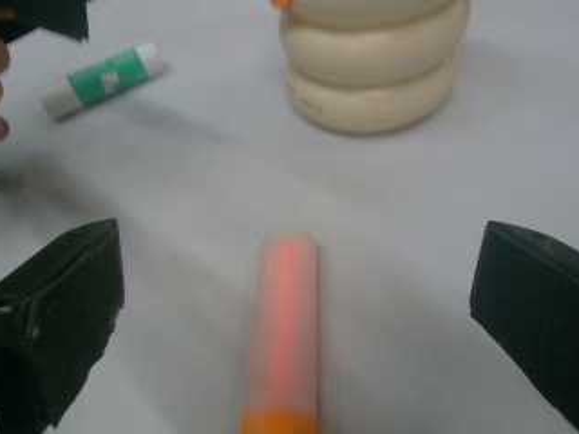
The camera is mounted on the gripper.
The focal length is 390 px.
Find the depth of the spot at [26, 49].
38.7 centimetres or so.
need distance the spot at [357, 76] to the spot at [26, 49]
The distance is about 37.4 centimetres.
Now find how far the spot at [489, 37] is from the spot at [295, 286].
Somewhere around 24.3 centimetres.
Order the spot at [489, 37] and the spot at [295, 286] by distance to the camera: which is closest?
The nearer one is the spot at [295, 286].
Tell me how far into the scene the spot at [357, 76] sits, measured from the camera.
It's about 20.5 centimetres away.
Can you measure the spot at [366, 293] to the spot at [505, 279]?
Straight line: 9.6 centimetres.
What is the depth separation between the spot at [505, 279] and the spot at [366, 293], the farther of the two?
9.3 centimetres.
